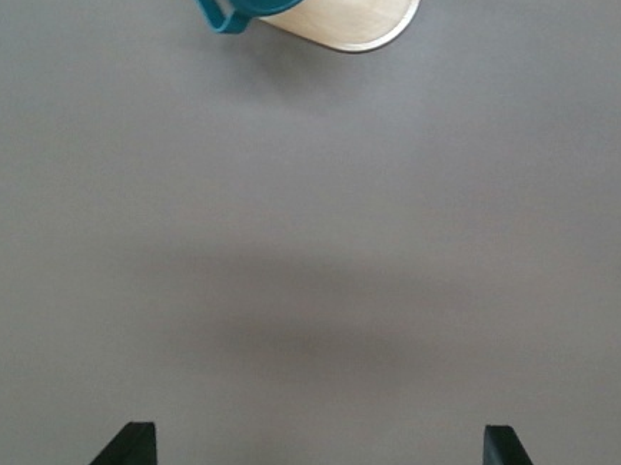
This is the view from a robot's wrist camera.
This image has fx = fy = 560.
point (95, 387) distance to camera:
66 centimetres
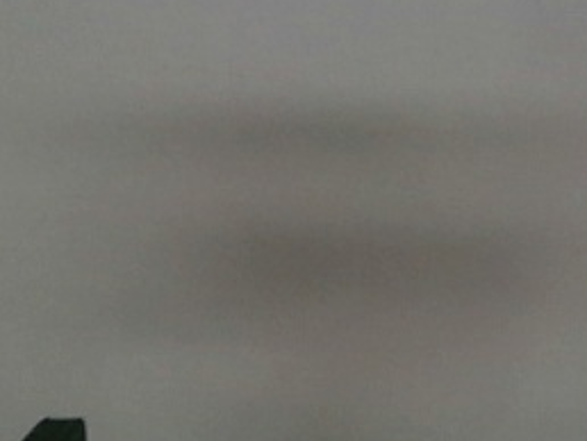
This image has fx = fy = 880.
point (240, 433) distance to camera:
64 centimetres
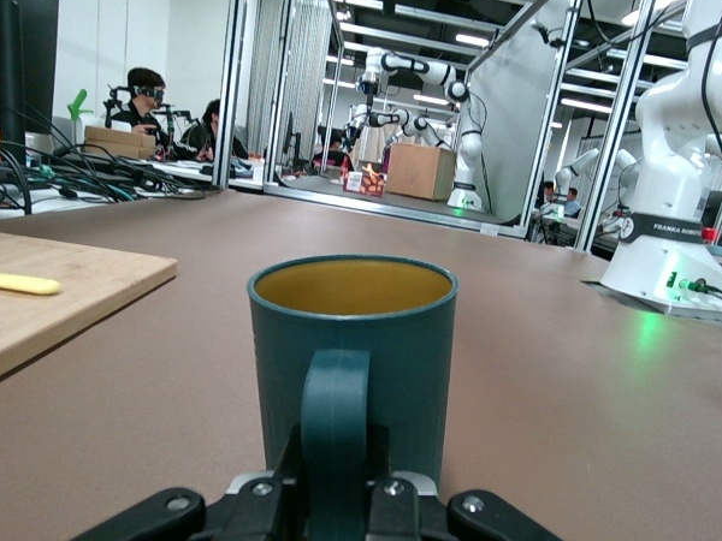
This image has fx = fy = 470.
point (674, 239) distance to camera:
74 centimetres
